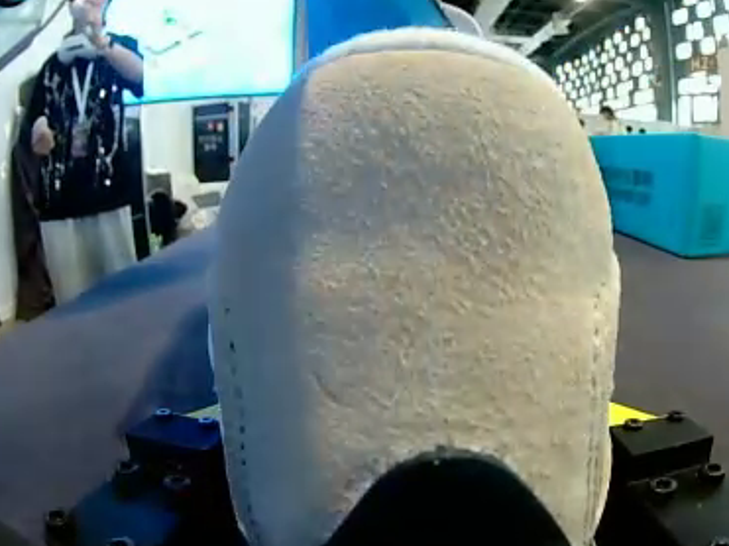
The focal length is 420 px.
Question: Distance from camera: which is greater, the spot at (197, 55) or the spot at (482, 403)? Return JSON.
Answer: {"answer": "spot at (197, 55)"}

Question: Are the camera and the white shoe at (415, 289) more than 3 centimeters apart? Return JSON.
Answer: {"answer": true}

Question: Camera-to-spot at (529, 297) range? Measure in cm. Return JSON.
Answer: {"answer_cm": 6.3}

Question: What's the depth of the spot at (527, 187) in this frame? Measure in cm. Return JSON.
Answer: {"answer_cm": 6.3}

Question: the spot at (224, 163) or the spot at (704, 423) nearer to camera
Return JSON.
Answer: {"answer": "spot at (704, 423)"}

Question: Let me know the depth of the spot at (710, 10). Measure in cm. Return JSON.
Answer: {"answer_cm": 349.5}

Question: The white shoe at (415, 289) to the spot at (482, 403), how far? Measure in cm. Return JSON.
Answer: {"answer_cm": 2.1}

